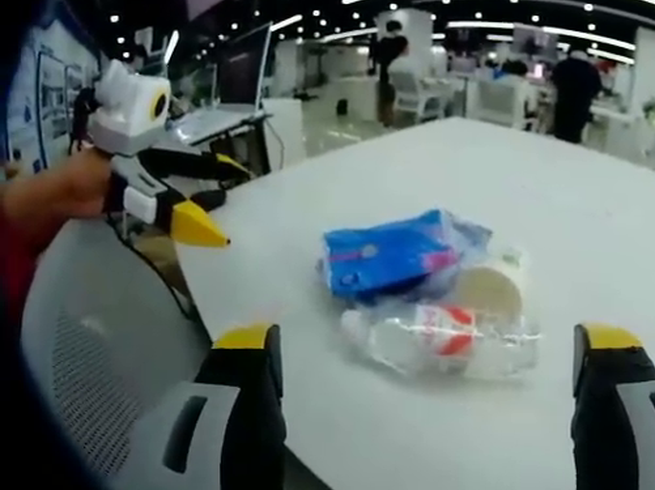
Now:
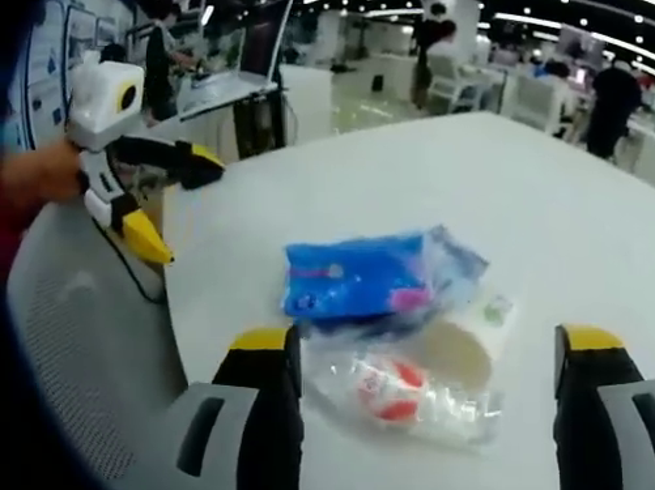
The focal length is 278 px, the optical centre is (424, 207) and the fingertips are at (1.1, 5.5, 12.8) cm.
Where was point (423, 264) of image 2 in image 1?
[444, 232]
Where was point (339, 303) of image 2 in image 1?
[380, 275]
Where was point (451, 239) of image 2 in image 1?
[456, 219]
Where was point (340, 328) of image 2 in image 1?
[381, 299]
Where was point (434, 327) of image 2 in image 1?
[464, 276]
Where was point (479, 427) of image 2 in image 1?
[521, 355]
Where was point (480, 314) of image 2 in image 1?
[499, 260]
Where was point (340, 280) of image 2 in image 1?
[373, 258]
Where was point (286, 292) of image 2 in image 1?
[328, 274]
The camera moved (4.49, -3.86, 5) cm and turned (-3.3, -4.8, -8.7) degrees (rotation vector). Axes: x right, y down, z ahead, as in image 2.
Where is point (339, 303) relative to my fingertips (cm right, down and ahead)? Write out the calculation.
Match in image 1: (380, 275)
Lens distortion: too large to triangulate
Depth by eye: about 22.4 cm
Right of the camera: about -7.4 cm
Down from the camera: about 8.4 cm
Offset = (right, down, depth) - fingertips = (-7.4, 8.4, 22.4) - (1.1, 5.5, 12.8) = (-8.5, 2.9, 9.6) cm
Between the fingers? no
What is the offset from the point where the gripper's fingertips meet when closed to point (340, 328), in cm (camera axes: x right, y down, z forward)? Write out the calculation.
Match in image 1: (381, 299)
Lens distortion: too large to triangulate
Depth by eye: about 22.9 cm
Right of the camera: about -7.7 cm
Down from the camera: about 11.1 cm
Offset = (right, down, depth) - fingertips = (-7.7, 11.1, 22.9) - (1.1, 5.5, 12.8) = (-8.8, 5.6, 10.1) cm
Between the fingers? no
